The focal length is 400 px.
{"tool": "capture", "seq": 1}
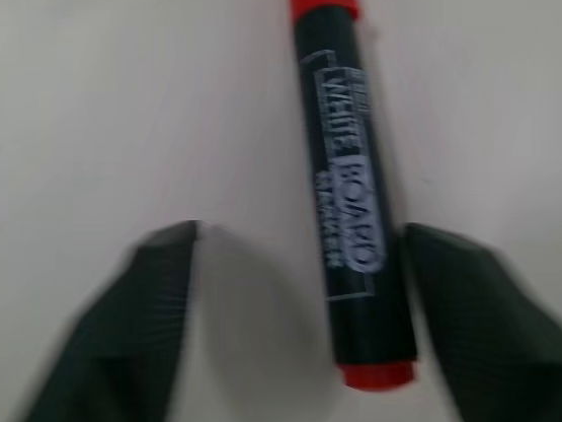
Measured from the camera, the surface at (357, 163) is 9.3 centimeters away.
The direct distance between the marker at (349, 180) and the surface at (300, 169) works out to 1.8 centimeters.
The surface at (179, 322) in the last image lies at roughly 8.2 centimeters from the camera.
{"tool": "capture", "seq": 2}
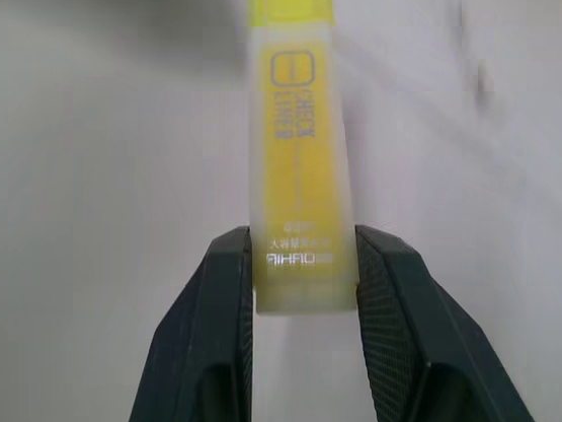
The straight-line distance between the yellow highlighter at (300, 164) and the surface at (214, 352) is 4.9 centimeters.
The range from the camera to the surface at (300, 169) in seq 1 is 10.6 centimeters.
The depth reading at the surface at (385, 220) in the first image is 9.1 centimeters.
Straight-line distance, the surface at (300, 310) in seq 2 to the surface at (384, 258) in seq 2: 2.3 centimeters.
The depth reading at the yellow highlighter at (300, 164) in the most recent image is 9.4 centimeters.
